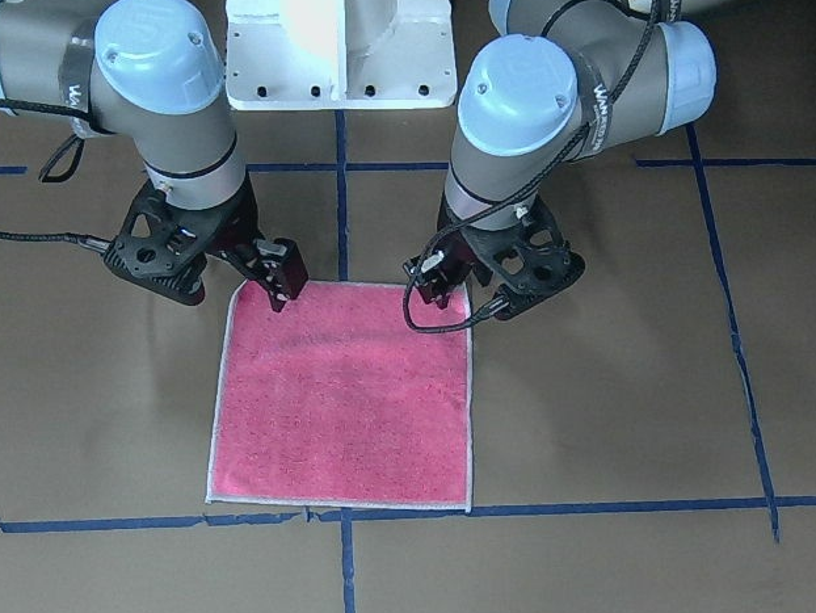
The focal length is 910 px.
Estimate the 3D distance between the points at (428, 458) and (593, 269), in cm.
27.6
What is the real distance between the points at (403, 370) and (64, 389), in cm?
32.5
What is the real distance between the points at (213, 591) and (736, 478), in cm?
49.9
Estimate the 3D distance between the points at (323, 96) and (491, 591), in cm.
57.9
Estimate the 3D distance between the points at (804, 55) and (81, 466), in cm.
94.3
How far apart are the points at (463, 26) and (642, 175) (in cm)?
28.1
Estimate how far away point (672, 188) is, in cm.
100.5
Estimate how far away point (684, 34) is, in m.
0.66
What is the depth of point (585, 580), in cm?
81.6
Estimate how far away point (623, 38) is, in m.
0.66
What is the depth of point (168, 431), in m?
0.86
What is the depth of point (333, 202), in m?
0.97
